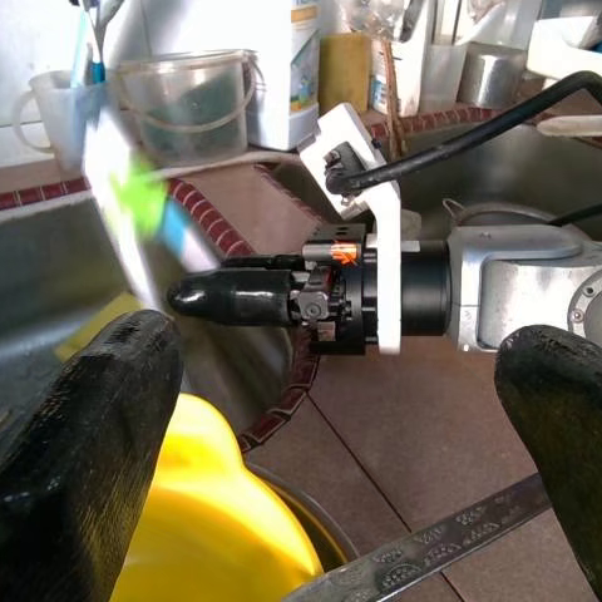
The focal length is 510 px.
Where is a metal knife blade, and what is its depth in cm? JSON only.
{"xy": [427, 552], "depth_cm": 12.3}
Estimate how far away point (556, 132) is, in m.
0.591
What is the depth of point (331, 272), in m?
0.236
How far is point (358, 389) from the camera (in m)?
0.269
